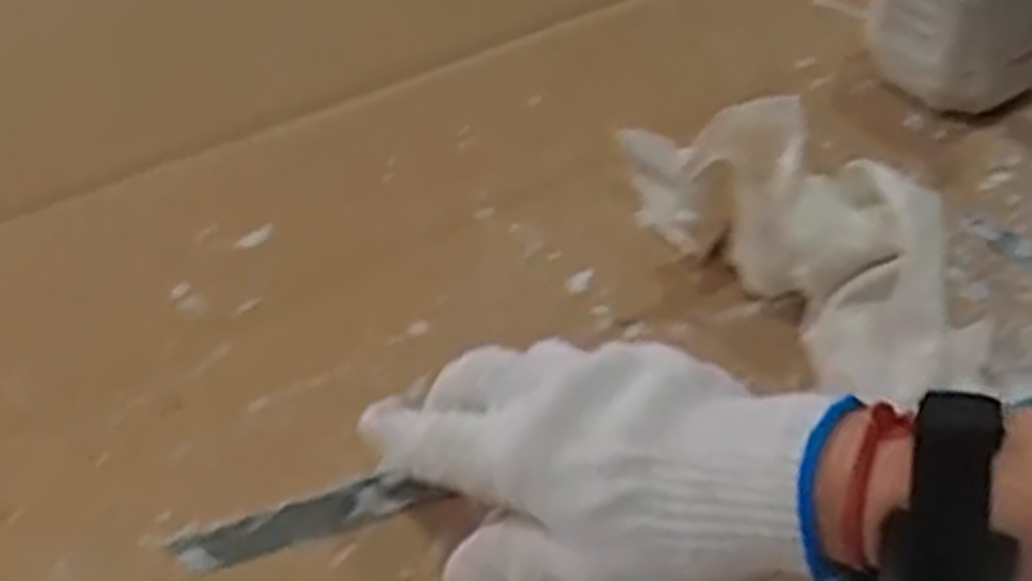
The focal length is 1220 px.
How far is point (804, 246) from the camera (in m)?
0.479
